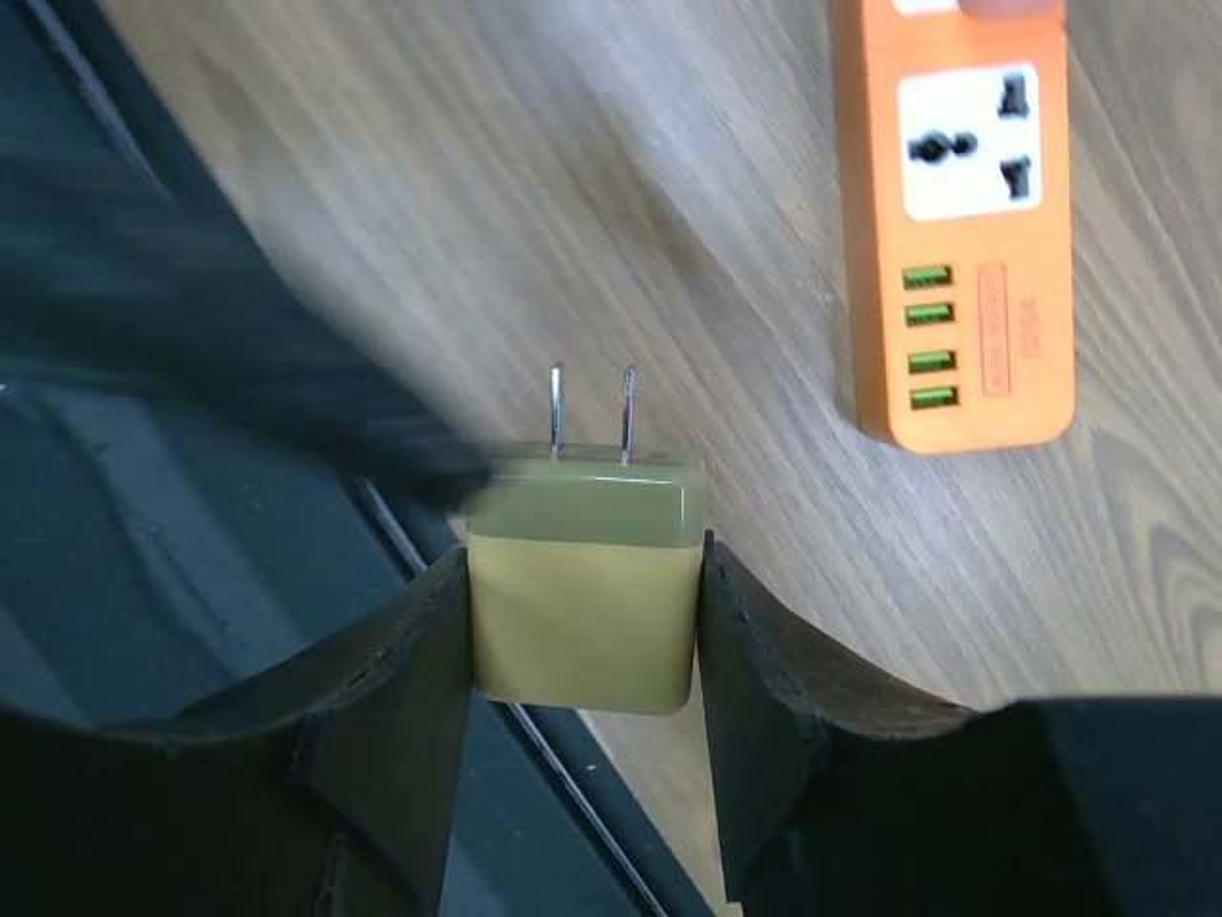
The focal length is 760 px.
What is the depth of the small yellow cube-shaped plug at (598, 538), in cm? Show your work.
Actual size ≈ 3.9 cm
Endpoints: (469, 530), (701, 545)
Size in the image = √((701 − 469)² + (545 − 530)²) = 232 px
Distance = focal length × actual size / size in the image = 760 × 3.9 / 232 = 12.8 cm
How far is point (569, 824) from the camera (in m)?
0.253
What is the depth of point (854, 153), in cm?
20.1
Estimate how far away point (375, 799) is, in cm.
8.3
